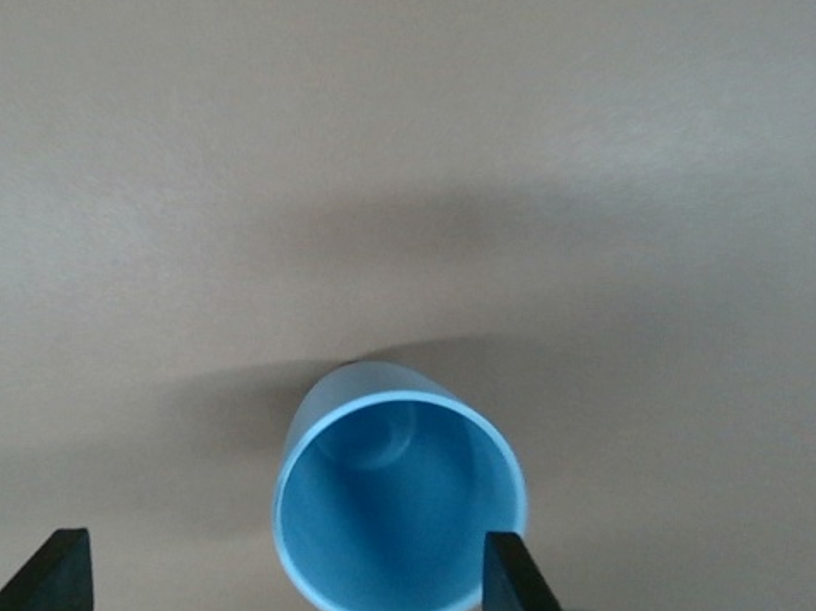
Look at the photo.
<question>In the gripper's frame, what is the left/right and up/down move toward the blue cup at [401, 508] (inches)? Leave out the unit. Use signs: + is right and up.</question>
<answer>(1.5, -0.8)</answer>
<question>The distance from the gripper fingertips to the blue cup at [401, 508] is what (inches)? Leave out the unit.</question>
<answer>4.2</answer>
